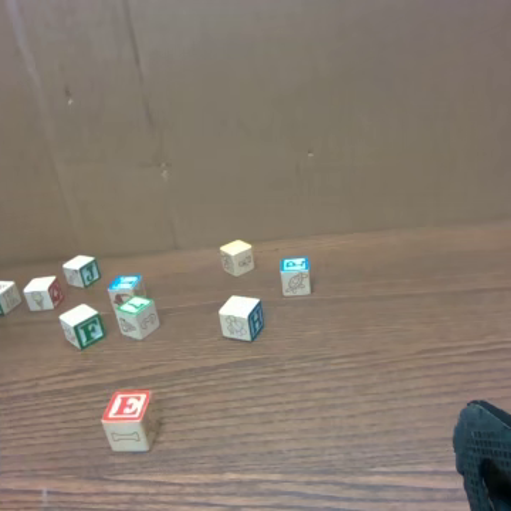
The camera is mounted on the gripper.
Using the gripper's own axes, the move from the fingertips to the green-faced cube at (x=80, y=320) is 157 mm left, 178 mm down and 315 mm forward.
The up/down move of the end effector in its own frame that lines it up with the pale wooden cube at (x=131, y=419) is 170 mm down.
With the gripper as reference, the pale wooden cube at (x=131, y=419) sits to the left.
